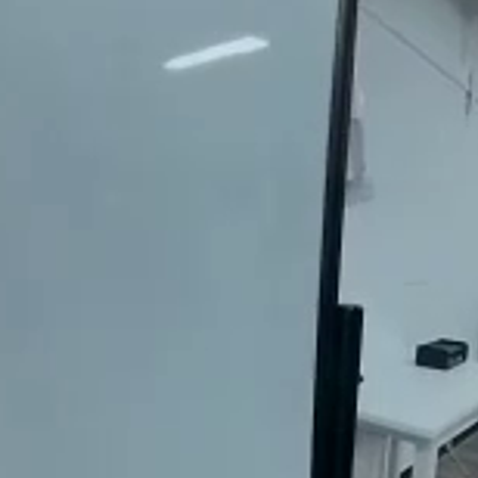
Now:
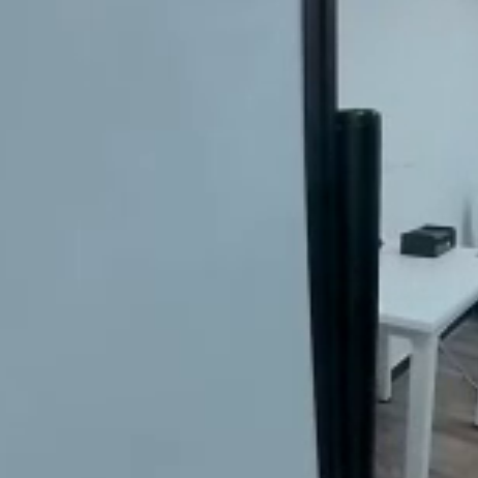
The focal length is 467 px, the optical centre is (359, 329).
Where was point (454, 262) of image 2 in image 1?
[464, 374]
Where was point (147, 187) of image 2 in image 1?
[235, 357]
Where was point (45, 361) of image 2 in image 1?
[181, 434]
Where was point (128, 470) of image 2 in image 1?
out of view
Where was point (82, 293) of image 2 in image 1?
[202, 404]
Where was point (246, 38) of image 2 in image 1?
[288, 277]
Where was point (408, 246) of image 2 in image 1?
[422, 358]
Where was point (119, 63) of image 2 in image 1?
[229, 301]
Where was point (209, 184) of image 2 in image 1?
[264, 353]
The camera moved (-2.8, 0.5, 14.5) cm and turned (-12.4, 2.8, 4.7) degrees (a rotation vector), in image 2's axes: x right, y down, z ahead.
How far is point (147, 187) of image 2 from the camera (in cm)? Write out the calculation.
In image 1: (235, 357)
Lens distortion: too large to triangulate
Depth by eye ≈ 12.4 cm
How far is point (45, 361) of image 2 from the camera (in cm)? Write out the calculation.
In image 1: (181, 434)
Lens distortion: too large to triangulate
Depth by eye ≈ 10.7 cm
